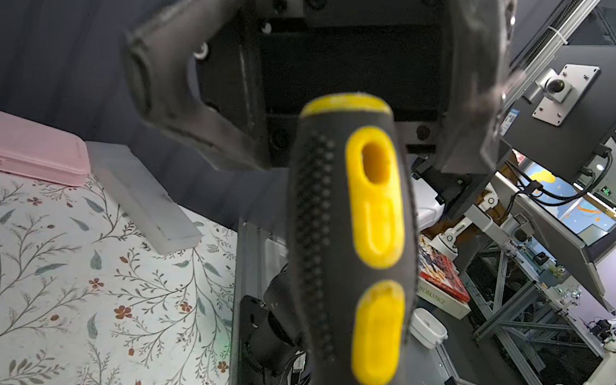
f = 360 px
Give me the depth of the point at (249, 379). I need it in inches. No need to be exact. 17
For this image, determine the depth of the point at (58, 92). I need it in inches. No need to be exact. 24
Which is further off, the point at (245, 88) or the point at (78, 110)? point at (78, 110)
What's the range from the camera to the point at (29, 20) in inches? No need to be exact. 23
